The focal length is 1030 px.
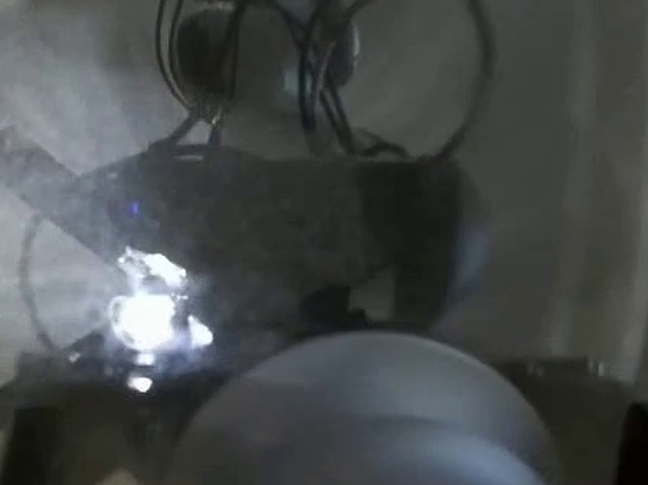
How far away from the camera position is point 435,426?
0.15 m

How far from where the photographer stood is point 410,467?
14.2 centimetres

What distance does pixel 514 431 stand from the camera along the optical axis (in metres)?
0.16

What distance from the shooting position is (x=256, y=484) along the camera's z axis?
143 mm

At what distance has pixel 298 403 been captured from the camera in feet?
0.51

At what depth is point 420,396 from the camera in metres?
0.16

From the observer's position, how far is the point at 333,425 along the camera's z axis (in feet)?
0.49

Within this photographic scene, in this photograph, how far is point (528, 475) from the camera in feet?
0.49
